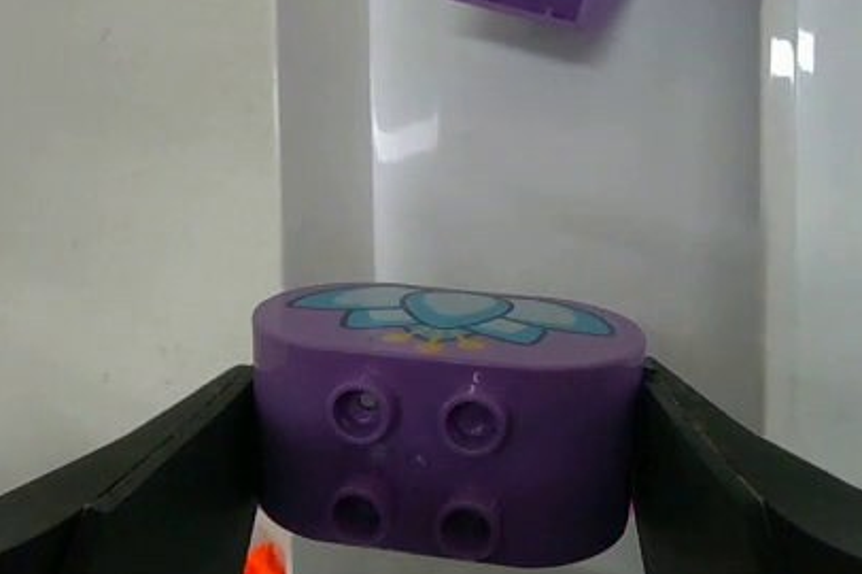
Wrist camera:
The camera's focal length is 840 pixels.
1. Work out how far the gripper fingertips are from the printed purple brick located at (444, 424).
Approx. 3.6 centimetres
